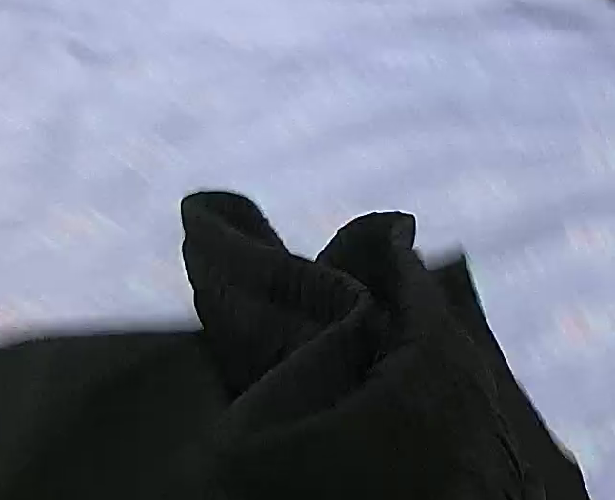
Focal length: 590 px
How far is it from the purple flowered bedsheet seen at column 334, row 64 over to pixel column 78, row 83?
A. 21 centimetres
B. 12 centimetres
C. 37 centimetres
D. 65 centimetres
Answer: A. 21 centimetres
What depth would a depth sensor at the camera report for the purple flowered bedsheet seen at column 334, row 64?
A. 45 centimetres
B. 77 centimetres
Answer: A. 45 centimetres
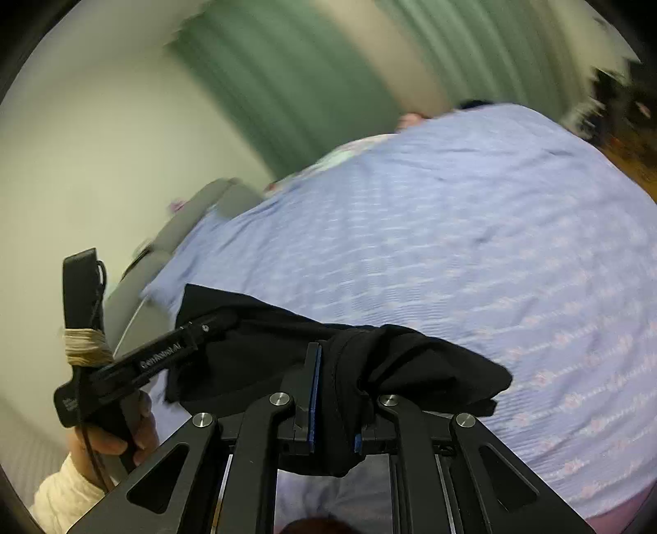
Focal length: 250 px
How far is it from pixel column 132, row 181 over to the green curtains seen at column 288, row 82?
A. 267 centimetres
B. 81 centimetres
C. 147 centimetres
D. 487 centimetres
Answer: C. 147 centimetres
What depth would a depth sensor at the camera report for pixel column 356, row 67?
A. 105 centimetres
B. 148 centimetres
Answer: B. 148 centimetres
